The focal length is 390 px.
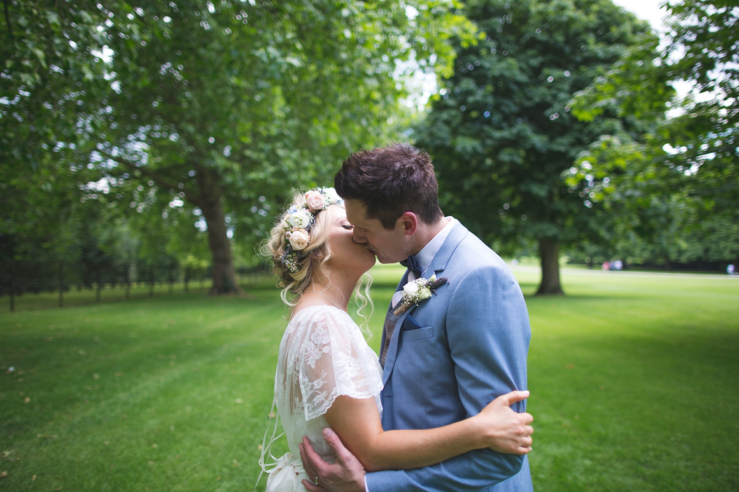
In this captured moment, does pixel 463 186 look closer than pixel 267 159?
No

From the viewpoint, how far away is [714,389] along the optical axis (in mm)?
6043

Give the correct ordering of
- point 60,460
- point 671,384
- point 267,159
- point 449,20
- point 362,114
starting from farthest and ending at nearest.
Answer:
1. point 267,159
2. point 362,114
3. point 449,20
4. point 671,384
5. point 60,460

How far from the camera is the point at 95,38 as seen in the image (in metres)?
4.84

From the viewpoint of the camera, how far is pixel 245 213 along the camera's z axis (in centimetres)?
1949

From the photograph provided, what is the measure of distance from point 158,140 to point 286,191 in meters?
4.85

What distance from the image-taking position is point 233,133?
9710 mm

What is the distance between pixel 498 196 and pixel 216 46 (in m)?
15.0

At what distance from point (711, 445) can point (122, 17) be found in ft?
30.6

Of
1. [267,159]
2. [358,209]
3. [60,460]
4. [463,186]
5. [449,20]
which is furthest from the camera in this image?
[463,186]

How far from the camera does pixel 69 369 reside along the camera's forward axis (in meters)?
7.04

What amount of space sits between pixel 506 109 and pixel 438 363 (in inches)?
637

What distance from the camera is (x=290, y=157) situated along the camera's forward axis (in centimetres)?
1330

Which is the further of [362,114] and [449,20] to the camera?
[362,114]

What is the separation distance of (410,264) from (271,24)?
7260mm

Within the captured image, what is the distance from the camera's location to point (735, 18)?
19.0 ft

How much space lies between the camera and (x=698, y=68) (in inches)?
243

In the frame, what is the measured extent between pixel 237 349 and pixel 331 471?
7799 millimetres

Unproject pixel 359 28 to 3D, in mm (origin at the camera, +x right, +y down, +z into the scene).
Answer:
(-194, -4160, 7408)

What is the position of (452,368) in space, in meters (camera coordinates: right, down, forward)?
(0.33, 0.49, 1.55)

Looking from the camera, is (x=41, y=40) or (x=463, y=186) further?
(x=463, y=186)

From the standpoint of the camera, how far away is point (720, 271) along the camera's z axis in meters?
36.7

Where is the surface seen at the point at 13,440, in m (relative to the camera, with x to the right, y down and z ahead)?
(-4.08, 2.22, 4.44)
